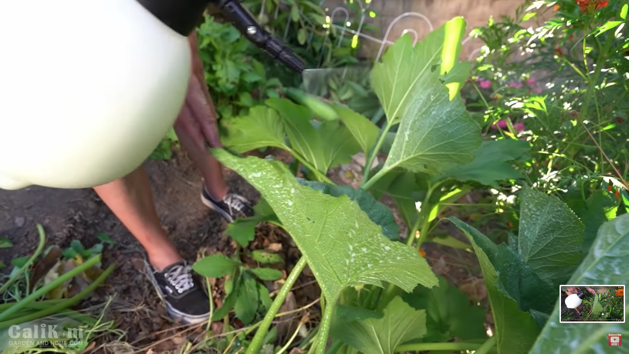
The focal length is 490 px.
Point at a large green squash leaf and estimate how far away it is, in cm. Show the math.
Pixel: (333, 232)
Endpoints: (214, 148), (434, 285)
Size in the image = √((434 − 214)² + (285 − 148)²) = 259 px
Physical size ≈ 30.9 cm
Depth = focal length × physical size ÷ size in the image = 490 × 30.9 ÷ 259 = 58.5 cm
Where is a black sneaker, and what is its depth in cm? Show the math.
Pixel: (181, 292)
Endpoints: (145, 258), (205, 321)
Size in the image = √((205 − 145)² + (321 − 258)²) = 87 px
Physical size ≈ 21.2 cm
Depth = focal length × physical size ÷ size in the image = 490 × 21.2 ÷ 87 = 119.4 cm
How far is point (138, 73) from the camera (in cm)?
61.4
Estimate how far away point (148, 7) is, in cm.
62.9
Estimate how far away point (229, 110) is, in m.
1.695
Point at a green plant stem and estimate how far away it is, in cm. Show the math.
Pixel: (275, 306)
Endpoints: (248, 353), (304, 257)
Size in the image = √((304 − 248)² + (353 − 257)²) = 111 px
Physical size ≈ 16.2 cm
Depth = focal length × physical size ÷ size in the image = 490 × 16.2 ÷ 111 = 71.5 cm
